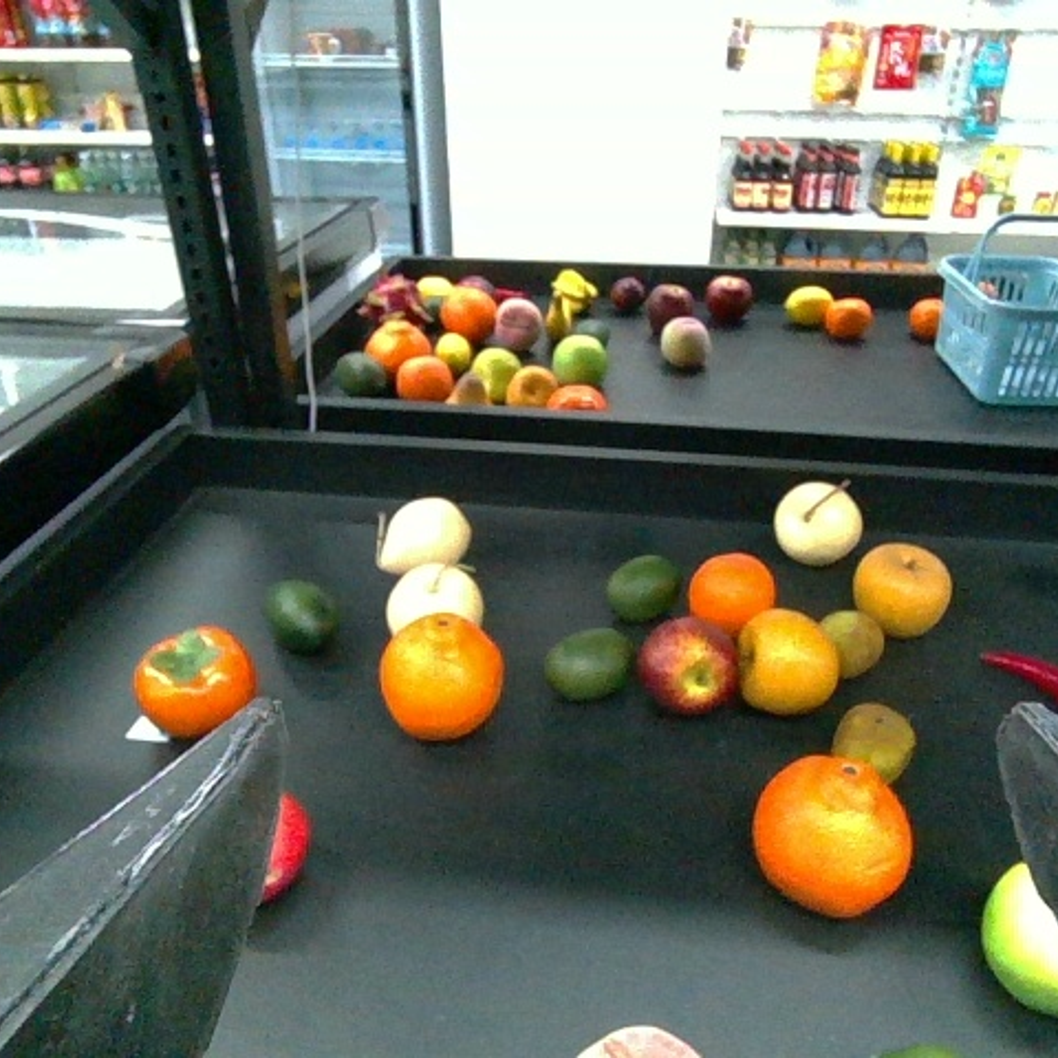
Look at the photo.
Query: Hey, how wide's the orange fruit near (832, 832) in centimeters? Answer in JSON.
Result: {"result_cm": 9.6}
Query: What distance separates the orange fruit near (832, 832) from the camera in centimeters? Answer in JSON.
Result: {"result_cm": 53.1}
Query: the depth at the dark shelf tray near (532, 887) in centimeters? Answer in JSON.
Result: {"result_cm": 57.9}
